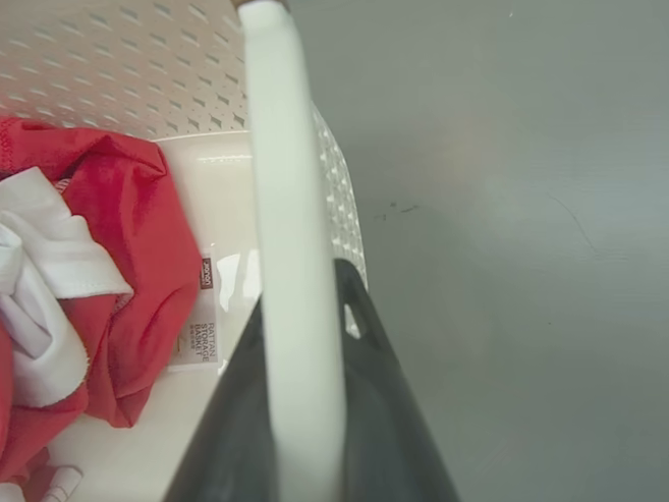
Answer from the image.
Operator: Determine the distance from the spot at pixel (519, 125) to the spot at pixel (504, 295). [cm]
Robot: Around 10.4 cm
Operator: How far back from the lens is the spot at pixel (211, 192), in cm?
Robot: Around 25.7 cm
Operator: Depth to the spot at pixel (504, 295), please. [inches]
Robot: Around 12.2 in
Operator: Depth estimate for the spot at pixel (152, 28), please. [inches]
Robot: Around 6.8 in
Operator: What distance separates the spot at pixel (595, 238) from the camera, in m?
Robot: Around 0.296 m
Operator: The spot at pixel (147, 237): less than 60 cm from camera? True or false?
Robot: True
